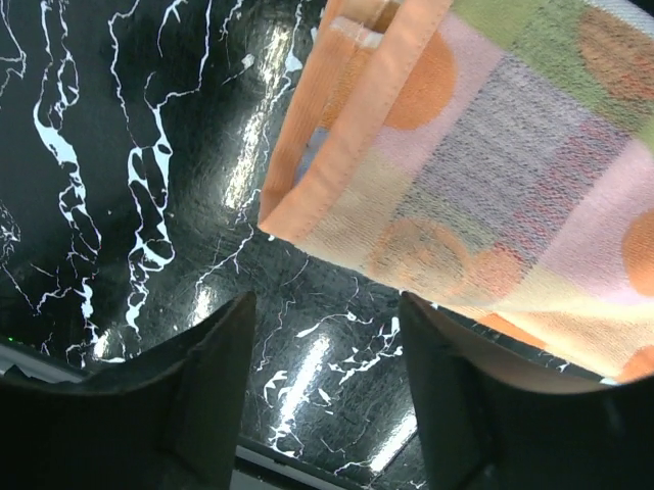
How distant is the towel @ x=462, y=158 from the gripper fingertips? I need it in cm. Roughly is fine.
8

